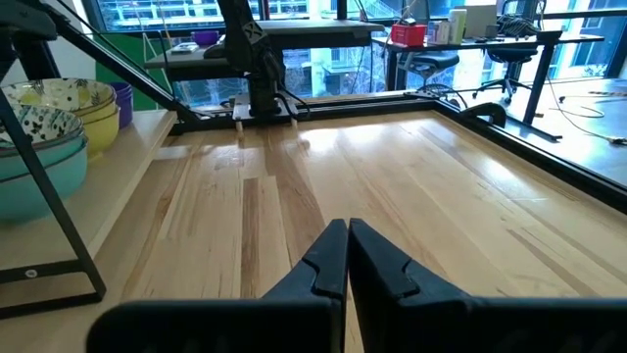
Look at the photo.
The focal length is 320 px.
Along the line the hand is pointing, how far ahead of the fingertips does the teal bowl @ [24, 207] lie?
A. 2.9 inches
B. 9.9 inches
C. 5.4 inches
C.
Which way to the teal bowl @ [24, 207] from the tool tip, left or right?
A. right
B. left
B.
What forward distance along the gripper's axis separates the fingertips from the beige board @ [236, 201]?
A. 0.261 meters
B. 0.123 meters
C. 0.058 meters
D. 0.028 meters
A.
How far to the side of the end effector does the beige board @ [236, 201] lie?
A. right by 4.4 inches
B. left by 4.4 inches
B.
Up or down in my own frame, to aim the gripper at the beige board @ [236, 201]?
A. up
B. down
B.
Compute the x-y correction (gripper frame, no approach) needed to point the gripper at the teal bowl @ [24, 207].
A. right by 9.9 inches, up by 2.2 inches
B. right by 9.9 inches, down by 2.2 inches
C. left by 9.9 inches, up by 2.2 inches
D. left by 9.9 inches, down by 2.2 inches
D.
